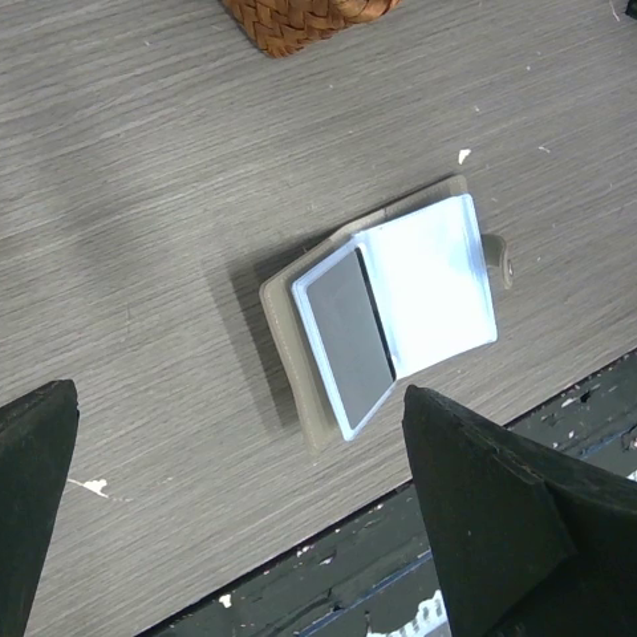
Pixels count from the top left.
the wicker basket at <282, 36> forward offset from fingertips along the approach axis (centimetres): 17.8
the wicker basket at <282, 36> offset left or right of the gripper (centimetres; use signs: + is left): -1.9
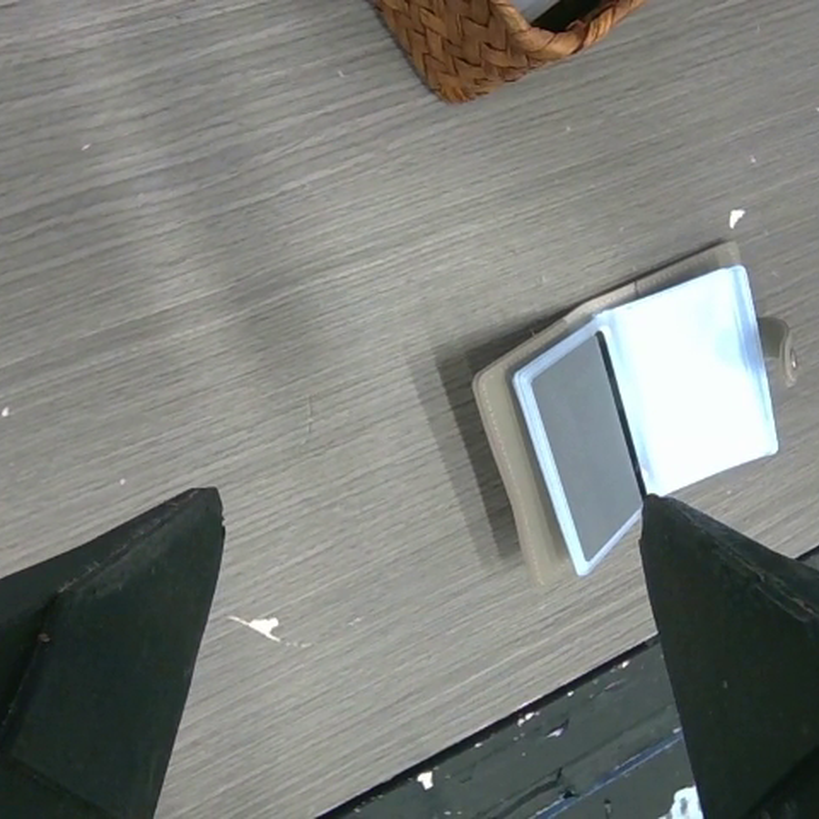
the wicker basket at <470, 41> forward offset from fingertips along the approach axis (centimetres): 16.8
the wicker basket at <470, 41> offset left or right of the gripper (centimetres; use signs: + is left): -1.3
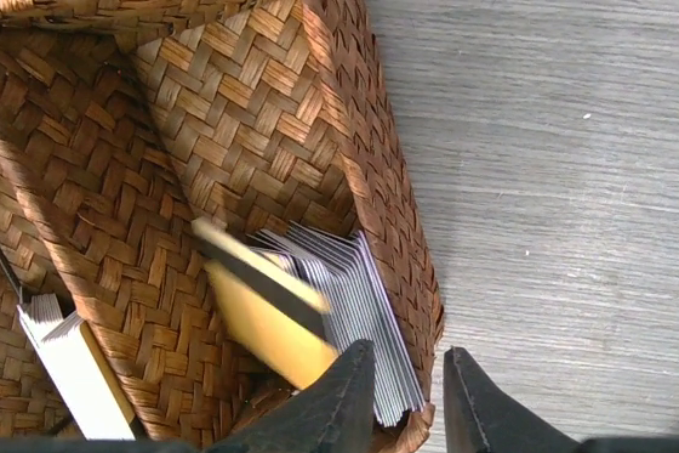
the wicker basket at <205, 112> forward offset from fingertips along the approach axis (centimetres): 10.5
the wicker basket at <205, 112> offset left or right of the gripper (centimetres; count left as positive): 8.2
